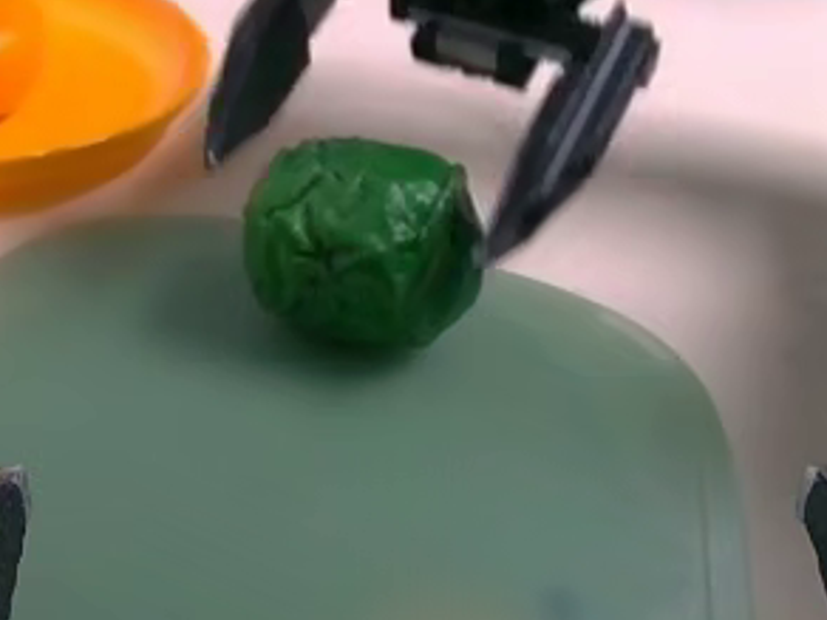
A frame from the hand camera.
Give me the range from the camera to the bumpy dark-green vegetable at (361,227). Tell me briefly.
Looks like 27.6 cm.
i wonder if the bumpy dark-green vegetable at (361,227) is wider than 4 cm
yep
